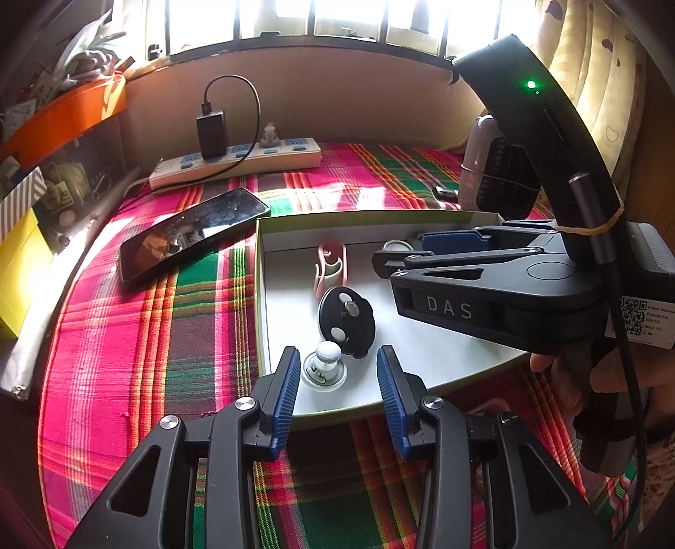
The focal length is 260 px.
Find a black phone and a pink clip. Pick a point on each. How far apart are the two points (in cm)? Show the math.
Black phone: at (188, 233), depth ~ 21.3 cm
Pink clip: at (331, 267), depth ~ 18.7 cm
Difference in the image plane ~ 14.1 cm
Depth difference = 21.3 - 18.7 = 2.6 cm
Straight-line distance = sqrt(difference in the image plane**2 + depth difference**2) = sqrt(14.1**2 + 2.6**2) = 14.3 cm
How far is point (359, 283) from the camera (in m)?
0.197
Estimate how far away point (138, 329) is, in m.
0.154
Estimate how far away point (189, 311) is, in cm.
17.1
